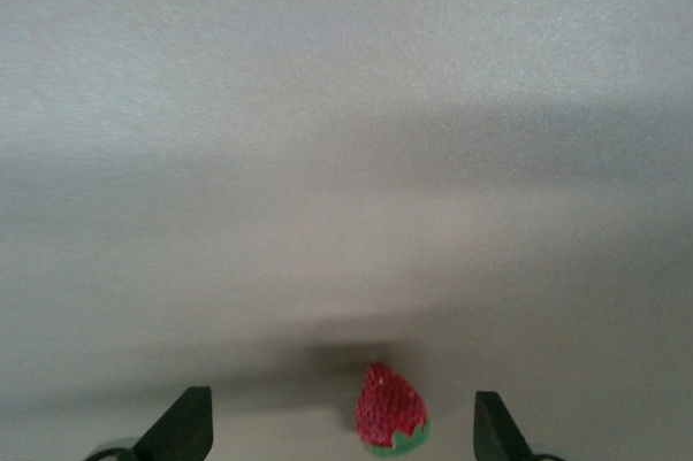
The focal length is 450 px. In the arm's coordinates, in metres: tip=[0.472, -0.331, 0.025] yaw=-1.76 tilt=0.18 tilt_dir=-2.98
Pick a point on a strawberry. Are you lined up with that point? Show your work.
Strawberry: at (393, 425)
Where the gripper would land: (343, 373)
Gap right in the image ≈ 0.018 m
Gap up in the image ≈ -0.007 m
Image right, in the arm's axes = (cos(yaw), sin(yaw)) = (cos(-1.76), sin(-1.76)) = (-0.188, -0.982)
Image up, in the arm's axes = (-sin(yaw), cos(yaw)) = (0.982, -0.188)
Move = gap right × image right + gap up × image up = 0.018 × (-0.188, -0.982) + (-0.007) × (0.982, -0.188) = (-0.010, -0.016) m
Target = tip + move = (0.472, -0.331) + (-0.010, -0.016) = (0.462, -0.347) m
Distance to move = √((-0.010)² + (-0.016)²) = 0.019 m
Lined up (within 0.02 m)? 0.019 < 0.02, so yes
